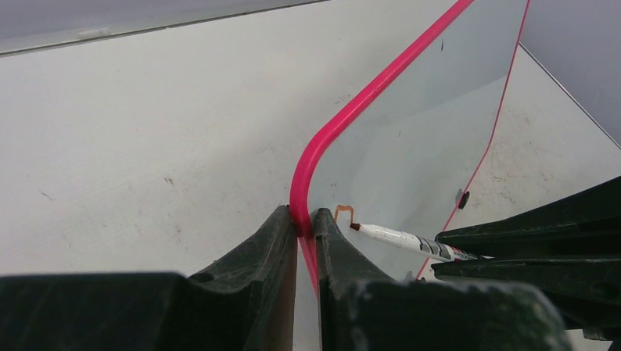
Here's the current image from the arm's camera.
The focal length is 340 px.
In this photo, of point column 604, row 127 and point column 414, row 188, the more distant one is point column 604, row 127.
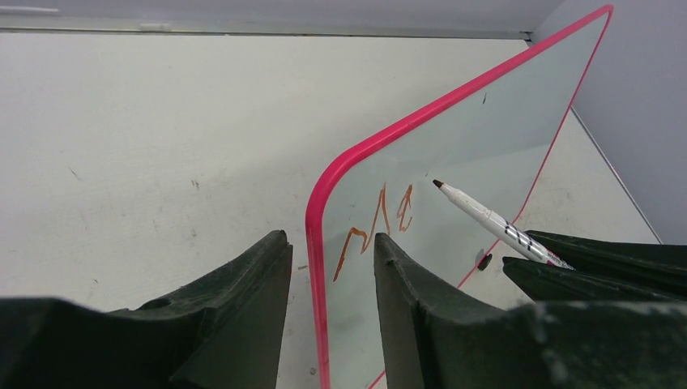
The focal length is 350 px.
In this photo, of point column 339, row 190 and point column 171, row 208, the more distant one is point column 171, row 208.
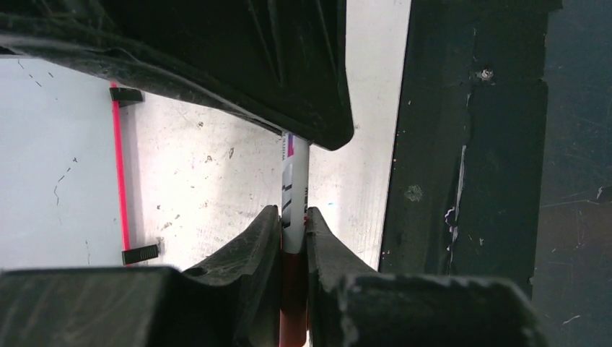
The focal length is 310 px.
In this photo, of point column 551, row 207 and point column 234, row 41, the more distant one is point column 551, row 207.
